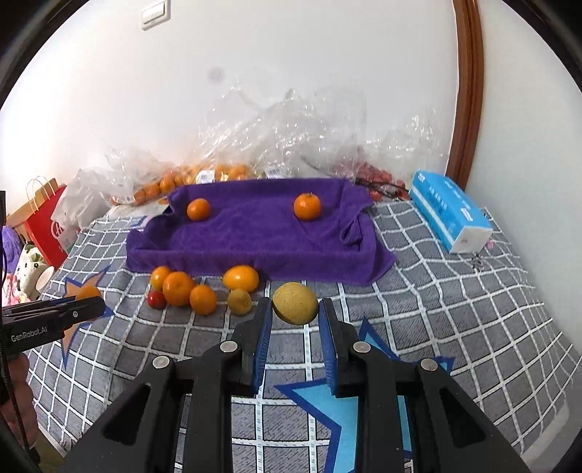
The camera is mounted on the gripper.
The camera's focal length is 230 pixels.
farther from camera (the blue tissue pack at (451,212) vs the yellow-green fruit at (295,303)):
The blue tissue pack
